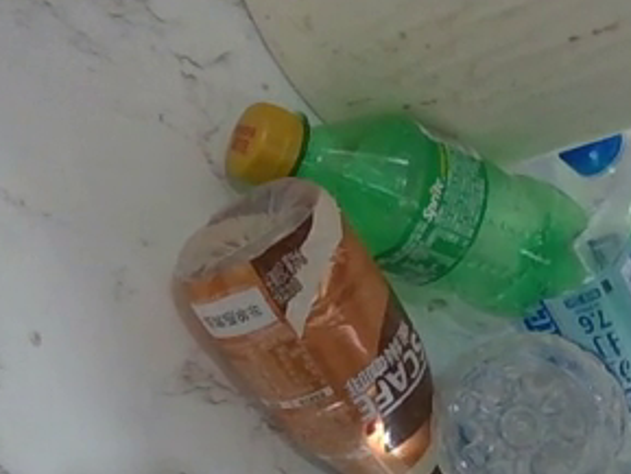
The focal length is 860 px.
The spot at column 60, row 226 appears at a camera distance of 27.7 centimetres.
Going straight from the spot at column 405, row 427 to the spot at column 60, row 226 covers 13.4 centimetres.
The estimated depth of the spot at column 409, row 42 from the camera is 33.2 centimetres.
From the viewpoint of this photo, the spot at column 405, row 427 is 29.0 centimetres away.
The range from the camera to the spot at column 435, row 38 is 32.7 centimetres.
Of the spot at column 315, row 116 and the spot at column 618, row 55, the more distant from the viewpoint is the spot at column 315, row 116.
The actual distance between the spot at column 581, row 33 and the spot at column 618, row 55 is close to 1.7 centimetres.
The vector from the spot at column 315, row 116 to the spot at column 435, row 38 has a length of 7.1 centimetres.
